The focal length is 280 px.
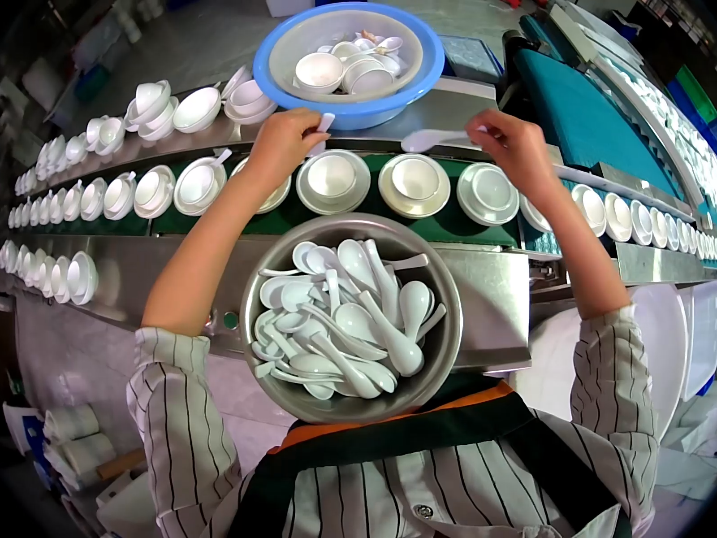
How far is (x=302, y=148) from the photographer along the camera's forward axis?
0.29m

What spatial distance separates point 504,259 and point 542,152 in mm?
222

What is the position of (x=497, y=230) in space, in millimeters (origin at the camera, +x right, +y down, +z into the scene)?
(252, -67, 455)

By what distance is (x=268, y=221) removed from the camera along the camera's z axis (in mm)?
471

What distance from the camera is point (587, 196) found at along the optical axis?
0.40 meters

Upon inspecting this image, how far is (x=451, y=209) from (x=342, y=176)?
25.6cm

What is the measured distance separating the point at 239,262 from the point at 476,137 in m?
0.47

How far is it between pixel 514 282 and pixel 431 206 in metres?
0.19

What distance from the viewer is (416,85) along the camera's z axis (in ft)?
1.15

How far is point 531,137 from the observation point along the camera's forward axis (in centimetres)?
21.4

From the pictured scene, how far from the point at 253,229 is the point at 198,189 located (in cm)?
13.0

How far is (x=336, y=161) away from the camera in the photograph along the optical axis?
444 mm

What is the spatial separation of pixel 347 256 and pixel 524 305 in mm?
299

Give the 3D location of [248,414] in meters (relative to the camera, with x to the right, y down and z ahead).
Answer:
(-0.583, 0.772, 1.232)

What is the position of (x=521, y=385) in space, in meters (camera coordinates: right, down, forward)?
(0.704, 0.521, 0.973)

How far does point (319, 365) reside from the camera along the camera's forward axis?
0.31 m

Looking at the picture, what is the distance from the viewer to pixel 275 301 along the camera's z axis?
1.086 ft

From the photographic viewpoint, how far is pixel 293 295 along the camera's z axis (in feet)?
1.07
